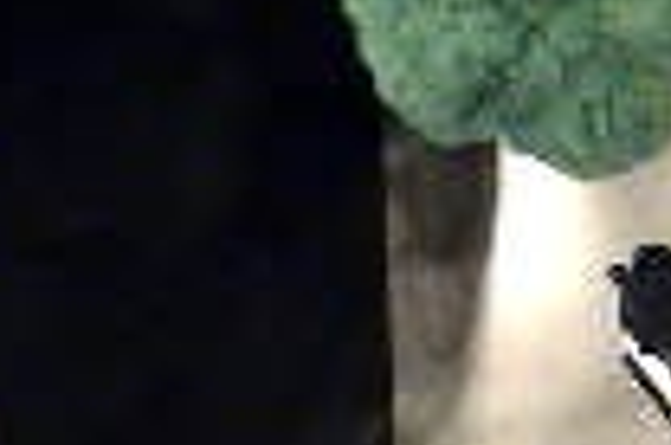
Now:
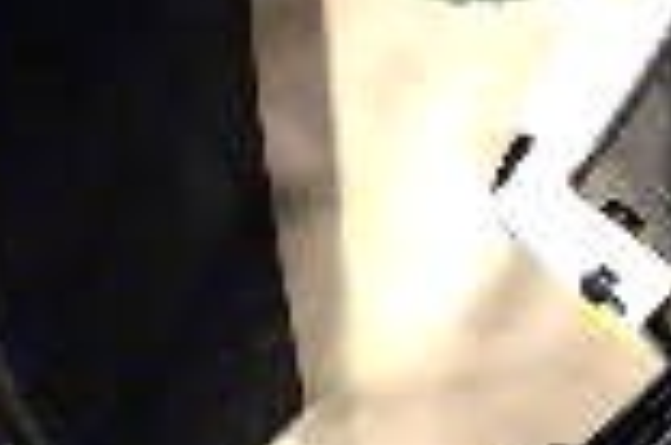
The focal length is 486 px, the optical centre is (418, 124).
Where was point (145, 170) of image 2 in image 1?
[242, 268]
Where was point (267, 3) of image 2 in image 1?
hidden
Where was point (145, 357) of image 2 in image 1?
out of view
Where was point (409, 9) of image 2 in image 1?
hidden
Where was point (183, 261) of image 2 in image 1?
[288, 375]
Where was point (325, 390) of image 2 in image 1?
out of view
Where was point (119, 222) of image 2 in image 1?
[206, 351]
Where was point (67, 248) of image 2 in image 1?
[132, 408]
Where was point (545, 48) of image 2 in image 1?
out of view
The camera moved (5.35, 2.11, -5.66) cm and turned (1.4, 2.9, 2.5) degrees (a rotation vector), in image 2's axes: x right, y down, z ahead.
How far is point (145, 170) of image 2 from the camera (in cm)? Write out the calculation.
In image 1: (242, 268)
Lens distortion: too large to triangulate
Depth ~ 16.0 cm
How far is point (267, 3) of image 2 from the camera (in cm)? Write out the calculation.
In image 1: hidden, so can't triangulate
Depth ~ 20.5 cm
